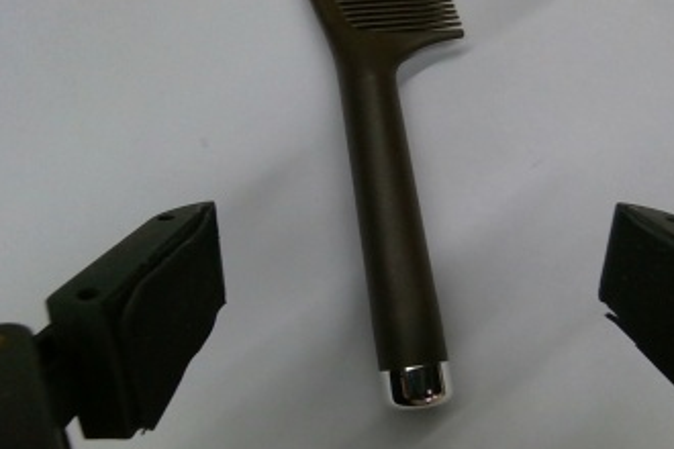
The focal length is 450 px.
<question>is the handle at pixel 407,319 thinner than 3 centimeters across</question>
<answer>Yes</answer>
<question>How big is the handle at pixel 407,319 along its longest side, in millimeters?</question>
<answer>92</answer>
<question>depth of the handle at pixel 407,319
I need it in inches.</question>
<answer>4.8</answer>
